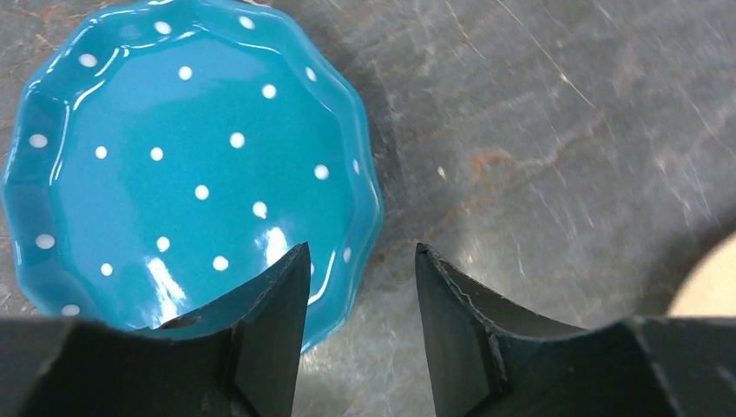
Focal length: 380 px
est. distance the spot at pixel (68, 166) to the spot at pixel (619, 326) (inches) ... 10.0
farther-by the spot at pixel (60, 242) vs the spot at pixel (619, 326) (inches) ... 6.6
the spot at pixel (366, 140) depth estimate (inches) ... 6.6
the spot at pixel (627, 253) vs the spot at pixel (68, 166) farther ... spot at pixel (68, 166)
the spot at pixel (121, 137) depth from viewpoint (inches) ... 7.8
the spot at pixel (525, 42) depth estimate (inches) ... 7.1
